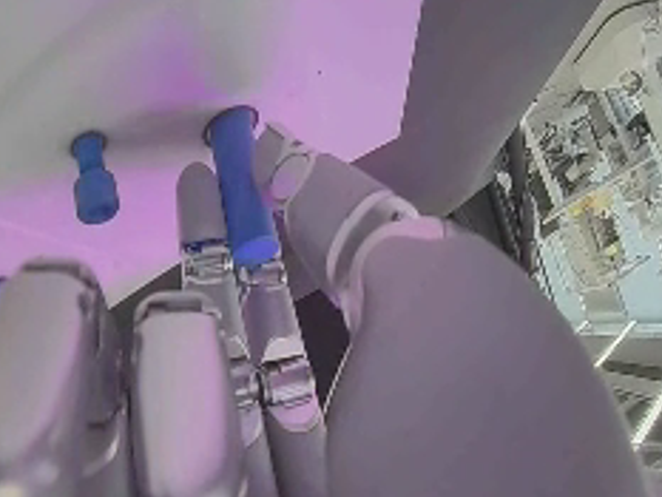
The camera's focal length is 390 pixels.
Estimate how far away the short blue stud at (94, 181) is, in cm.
9.9
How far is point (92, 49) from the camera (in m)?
0.077
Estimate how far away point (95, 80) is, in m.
0.085
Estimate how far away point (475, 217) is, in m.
0.696
